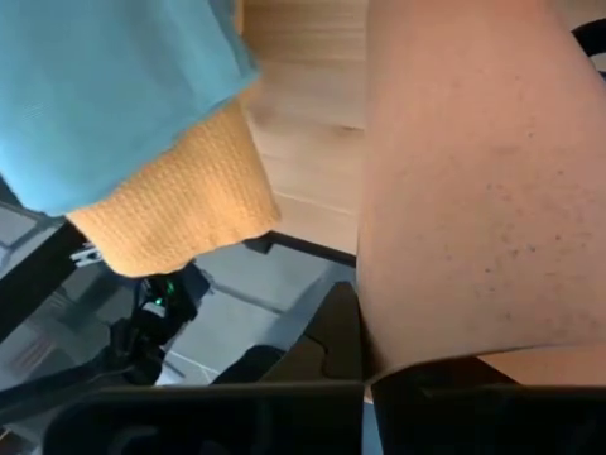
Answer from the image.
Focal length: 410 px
(1) Give me the range from the camera to the spot at pixel (x=265, y=319).
Solution: 238.4 cm.
(2) I'd like to know which is nearer the camera: the spot at pixel (x=292, y=223) or the spot at pixel (x=330, y=363).
Solution: The spot at pixel (x=330, y=363).
(3) Camera-wise, the spot at pixel (x=505, y=171) or the spot at pixel (x=68, y=36), which is closer?
Solution: The spot at pixel (x=505, y=171).
(4) distance the spot at pixel (x=559, y=255) and the spot at pixel (x=220, y=210)
Solution: 15.7 cm.
(5) distance from camera to the spot at pixel (x=559, y=255)?
Solution: 6.7 cm.
(6) Where along the depth axis is the spot at pixel (x=220, y=210), counting from the camera?
Solution: 20.0 cm.
(7) How far is the spot at pixel (x=265, y=319) from the spot at pixel (x=330, y=363)?
Solution: 238.3 cm.
